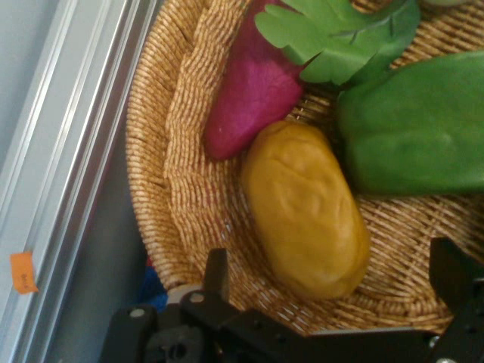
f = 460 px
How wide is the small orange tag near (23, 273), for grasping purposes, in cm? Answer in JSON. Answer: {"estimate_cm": 1.8}
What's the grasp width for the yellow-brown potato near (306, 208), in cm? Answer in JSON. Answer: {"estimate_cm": 4.7}
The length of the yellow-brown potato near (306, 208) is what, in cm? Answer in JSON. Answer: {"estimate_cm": 9.0}
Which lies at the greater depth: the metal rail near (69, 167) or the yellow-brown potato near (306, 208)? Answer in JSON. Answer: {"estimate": "metal rail"}
